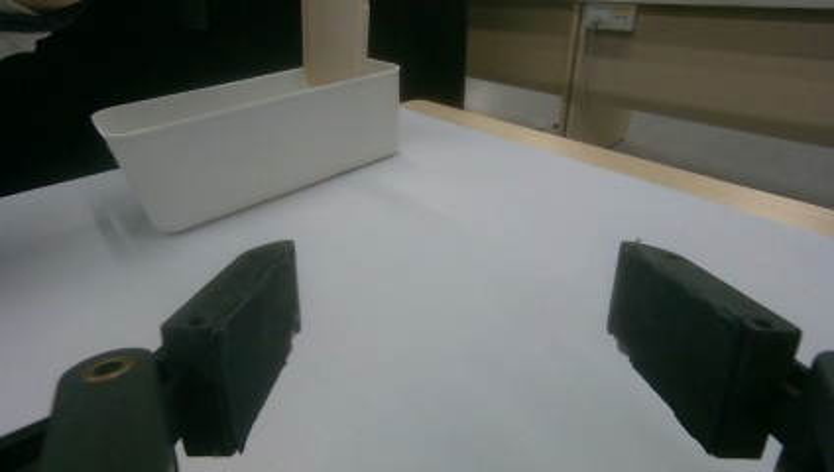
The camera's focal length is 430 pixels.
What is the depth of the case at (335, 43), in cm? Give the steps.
Real span ~ 6.7 cm
Edge pixels: (303, 43), (366, 43)
Apparent span = 366 - 303 = 63 px
Depth = focal length * real span / apparent span = 430 * 6.7 / 63 = 45.7 cm
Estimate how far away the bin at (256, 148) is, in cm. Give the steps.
Real span ~ 25.7 cm
Edge pixels: (124, 173), (398, 116)
Apparent span = sqrt((398 - 124)**2 + (173 - 116)**2) = 280 px
Depth = focal length * real span / apparent span = 430 * 25.7 / 280 = 39.5 cm
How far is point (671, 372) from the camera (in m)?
0.079
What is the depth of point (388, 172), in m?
0.455
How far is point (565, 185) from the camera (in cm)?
40.9
